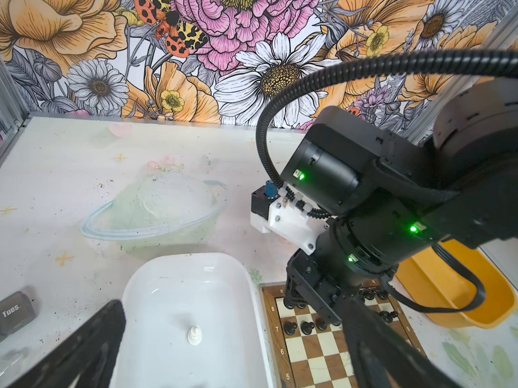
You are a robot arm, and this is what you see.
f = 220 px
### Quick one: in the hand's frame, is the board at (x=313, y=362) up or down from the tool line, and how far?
It's 25.4 cm down in the gripper's frame.

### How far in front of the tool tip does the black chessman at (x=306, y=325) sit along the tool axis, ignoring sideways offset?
Close to 14.7 cm.

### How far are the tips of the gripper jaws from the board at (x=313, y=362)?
29.8 cm.

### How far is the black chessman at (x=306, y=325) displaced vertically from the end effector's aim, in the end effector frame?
23.3 cm down in the wrist view.

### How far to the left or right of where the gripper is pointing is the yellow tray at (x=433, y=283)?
Should be 32.6 cm to the right.

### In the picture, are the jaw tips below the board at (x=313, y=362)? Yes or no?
No.

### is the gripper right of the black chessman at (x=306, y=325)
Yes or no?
No.

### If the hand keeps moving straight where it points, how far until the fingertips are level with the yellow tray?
Around 19.5 cm forward.

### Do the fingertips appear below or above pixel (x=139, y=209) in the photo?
The fingertips appear below pixel (x=139, y=209) in the photo.

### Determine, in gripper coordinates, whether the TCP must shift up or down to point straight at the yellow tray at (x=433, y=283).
Go down.

